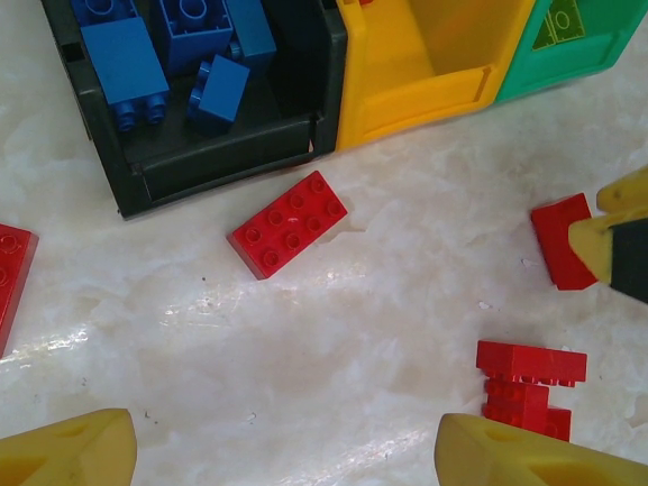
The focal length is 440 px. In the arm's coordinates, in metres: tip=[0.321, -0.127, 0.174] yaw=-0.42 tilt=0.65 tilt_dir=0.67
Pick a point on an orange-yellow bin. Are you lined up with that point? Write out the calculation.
Orange-yellow bin: pixel (428, 61)
Spot straight below the gripper: (187, 364)
Offset right in the picture ≈ 0.155 m
Offset up in the picture ≈ 0.204 m
Picture right, in the arm's axes = (cos(yaw), sin(yaw)) = (cos(-0.42), sin(-0.42)) = (0.913, -0.408)
Picture up, in the arm's axes = (-sin(yaw), cos(yaw)) = (0.408, 0.913)
Move = offset right × picture right + offset up × picture up = 0.155 × (0.913, -0.408) + 0.204 × (0.408, 0.913) = (0.225, 0.123) m
New position = tip + move = (0.321, -0.127) + (0.225, 0.123) = (0.546, -0.004) m
Distance to move = √(0.225² + 0.123²) = 0.256 m
Lined up (within 0.02 m)? 0.256 ≥ 0.02, so no
